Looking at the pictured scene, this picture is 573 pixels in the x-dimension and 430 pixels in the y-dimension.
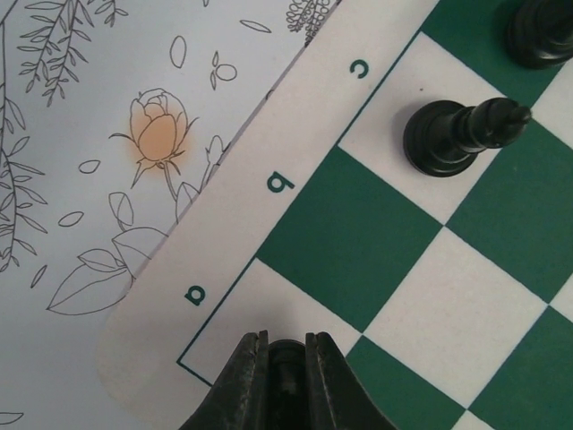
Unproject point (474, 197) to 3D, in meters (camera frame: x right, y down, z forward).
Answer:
(0.051, -0.005, 0.106)

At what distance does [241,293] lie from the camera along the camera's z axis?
107mm

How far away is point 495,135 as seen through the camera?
74mm

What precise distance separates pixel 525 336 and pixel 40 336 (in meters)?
0.14

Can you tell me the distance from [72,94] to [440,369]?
126mm

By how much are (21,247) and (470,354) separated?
12.9cm

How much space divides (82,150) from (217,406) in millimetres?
79

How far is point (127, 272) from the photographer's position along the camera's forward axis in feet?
0.35

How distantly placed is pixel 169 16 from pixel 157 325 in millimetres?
84

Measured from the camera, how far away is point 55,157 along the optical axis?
0.342 feet

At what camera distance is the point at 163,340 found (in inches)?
4.23

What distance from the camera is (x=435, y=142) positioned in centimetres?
9.4

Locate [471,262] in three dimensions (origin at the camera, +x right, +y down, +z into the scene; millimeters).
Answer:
(51, 13, 107)

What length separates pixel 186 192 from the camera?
0.346ft

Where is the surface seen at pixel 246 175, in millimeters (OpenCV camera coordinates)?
(-11, -11, 105)

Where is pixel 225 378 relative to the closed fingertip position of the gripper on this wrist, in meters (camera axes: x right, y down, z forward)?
(-0.011, -0.005, -0.027)

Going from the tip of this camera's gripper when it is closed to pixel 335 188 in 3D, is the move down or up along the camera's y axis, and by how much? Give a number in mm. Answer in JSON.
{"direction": "up", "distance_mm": 41}

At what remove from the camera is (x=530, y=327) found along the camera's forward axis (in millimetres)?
108

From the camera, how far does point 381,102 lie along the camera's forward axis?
4.09 inches

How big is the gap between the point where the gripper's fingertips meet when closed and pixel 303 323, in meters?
0.01

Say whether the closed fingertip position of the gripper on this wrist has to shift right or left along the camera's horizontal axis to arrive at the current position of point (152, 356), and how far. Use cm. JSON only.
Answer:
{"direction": "left", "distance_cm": 3.8}

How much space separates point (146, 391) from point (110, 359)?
0.01m
